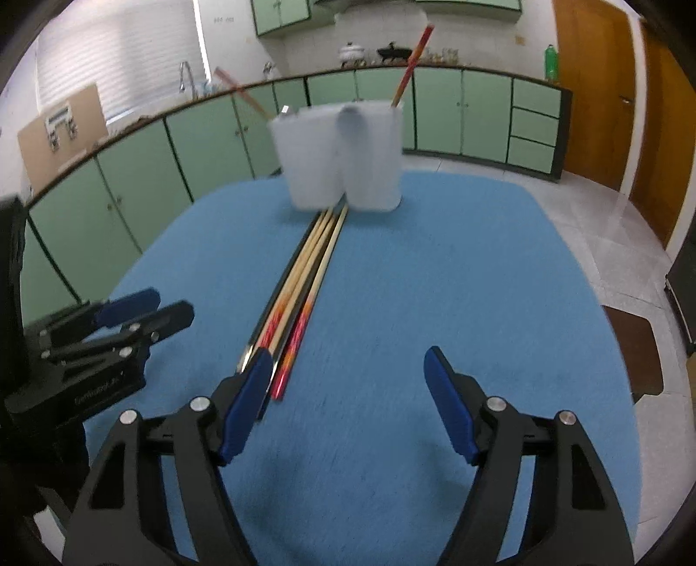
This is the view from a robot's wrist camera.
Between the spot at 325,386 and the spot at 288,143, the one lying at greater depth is the spot at 288,143.
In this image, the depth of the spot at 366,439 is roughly 0.13m.
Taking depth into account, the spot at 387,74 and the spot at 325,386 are 2.16m apart.
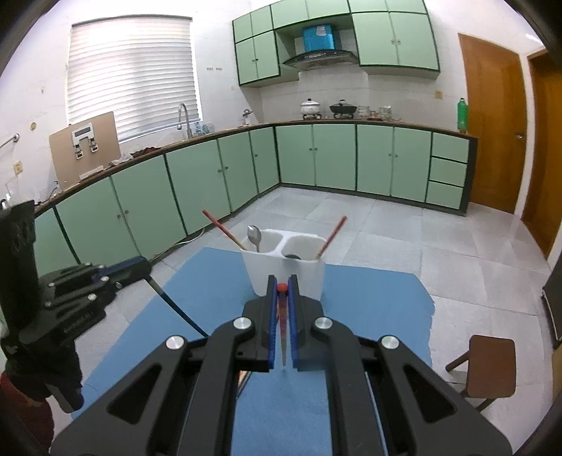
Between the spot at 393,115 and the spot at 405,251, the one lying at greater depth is the spot at 393,115.
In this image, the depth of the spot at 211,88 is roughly 2.01m.
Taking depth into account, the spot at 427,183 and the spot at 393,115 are 0.90m apart.
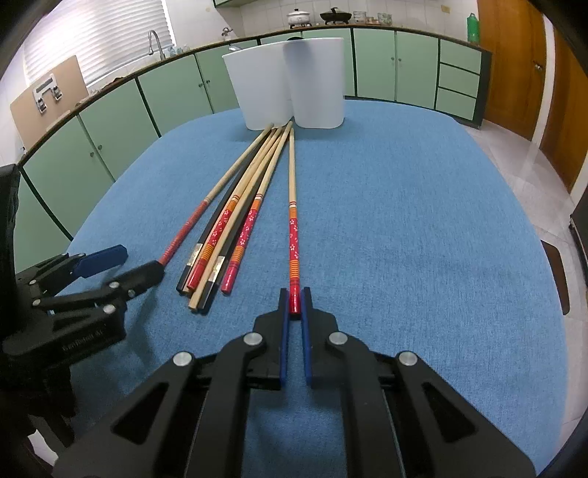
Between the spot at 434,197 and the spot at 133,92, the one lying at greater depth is the spot at 133,92.
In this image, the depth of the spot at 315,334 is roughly 0.08m.
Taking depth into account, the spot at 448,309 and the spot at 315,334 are 0.09m apart.
